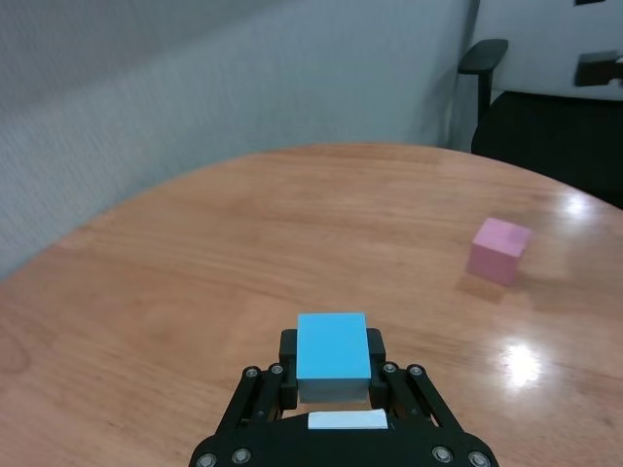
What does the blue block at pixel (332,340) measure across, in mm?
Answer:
29 mm
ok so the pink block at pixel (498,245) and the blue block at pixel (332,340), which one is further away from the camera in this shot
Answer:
the pink block
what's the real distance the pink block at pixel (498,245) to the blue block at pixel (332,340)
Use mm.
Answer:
154 mm
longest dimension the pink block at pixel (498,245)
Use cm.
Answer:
4.2 cm
